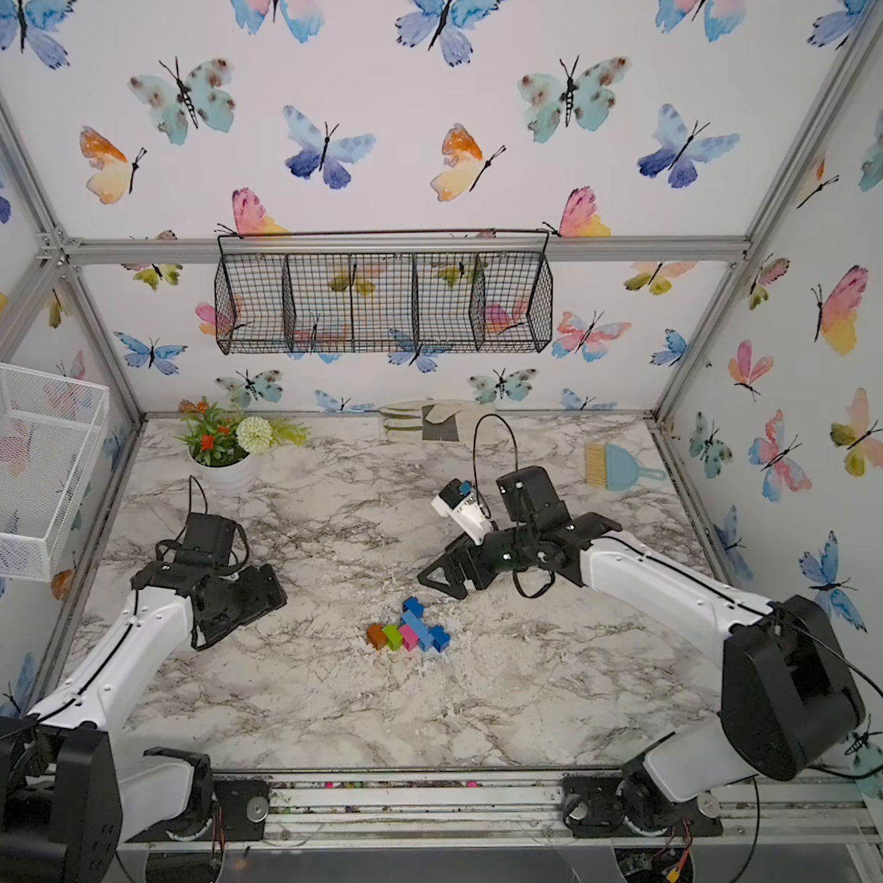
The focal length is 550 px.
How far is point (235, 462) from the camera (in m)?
1.010
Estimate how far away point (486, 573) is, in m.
0.763
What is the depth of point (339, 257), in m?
0.947
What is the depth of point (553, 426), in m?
1.218
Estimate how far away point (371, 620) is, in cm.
93.1
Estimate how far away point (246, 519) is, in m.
1.065
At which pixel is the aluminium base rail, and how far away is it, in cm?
(427, 812), 76.4 cm
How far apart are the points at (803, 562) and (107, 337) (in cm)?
129.3
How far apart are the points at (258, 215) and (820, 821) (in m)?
1.218
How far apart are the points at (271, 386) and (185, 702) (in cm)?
65.8
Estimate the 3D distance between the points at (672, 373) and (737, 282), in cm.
22.7
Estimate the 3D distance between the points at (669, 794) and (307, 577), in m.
0.600
